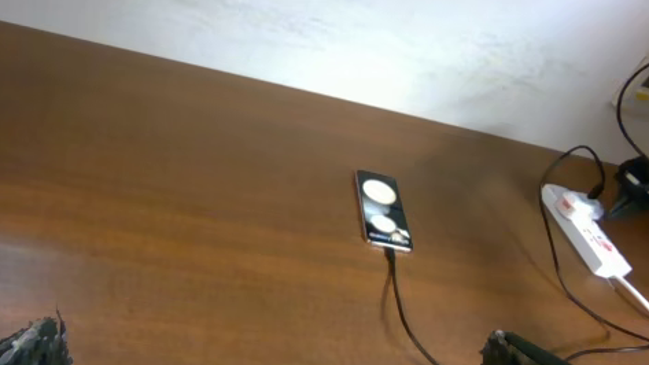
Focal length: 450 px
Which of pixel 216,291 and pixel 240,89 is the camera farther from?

Pixel 240,89

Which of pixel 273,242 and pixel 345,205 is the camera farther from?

Pixel 345,205

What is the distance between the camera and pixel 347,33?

0.868 meters

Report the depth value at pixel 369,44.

0.888 meters

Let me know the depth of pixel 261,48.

0.866 meters

